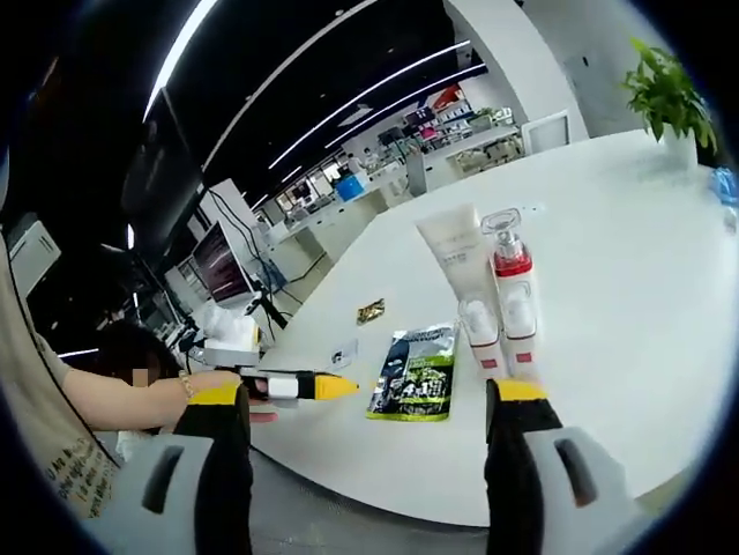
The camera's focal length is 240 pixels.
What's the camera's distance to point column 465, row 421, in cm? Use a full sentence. Relative to the camera, point column 465, row 421 sits at a depth of 21cm.
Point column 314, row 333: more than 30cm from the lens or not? yes
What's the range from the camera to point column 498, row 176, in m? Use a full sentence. In this image, the depth of point column 498, row 176 is roughly 0.79m.
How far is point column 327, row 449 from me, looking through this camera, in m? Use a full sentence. The camera is separated from point column 327, row 449 by 0.27m.
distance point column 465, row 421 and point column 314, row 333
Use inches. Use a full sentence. Measured point to point, point column 465, row 421 and point column 314, row 333 are 17in apart.
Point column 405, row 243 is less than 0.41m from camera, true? no
